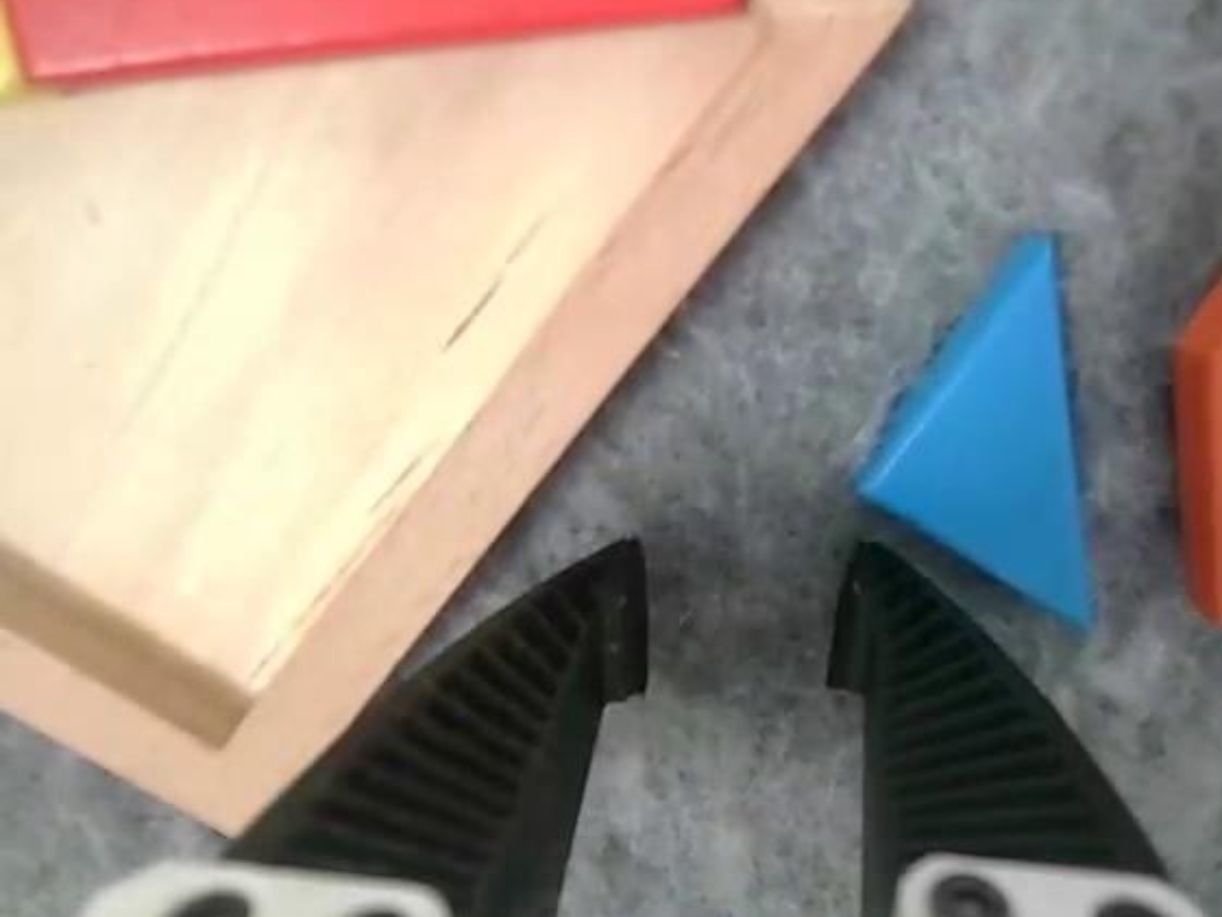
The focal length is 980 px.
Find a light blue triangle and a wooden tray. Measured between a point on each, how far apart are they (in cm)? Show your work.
Light blue triangle: at (970, 462), depth ≈ 11.0 cm
Wooden tray: at (321, 306), depth ≈ 10.7 cm
Gap across the image ≈ 7.3 cm
Depth gap = 11.0 - 10.7 = 0.3 cm
Total distance = √(gap across the image² + depth gap²) = √(7.3² + 0.3²) = 7.3 cm
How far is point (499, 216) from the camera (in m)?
0.10
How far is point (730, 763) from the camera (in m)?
0.13
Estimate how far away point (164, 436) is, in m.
0.11
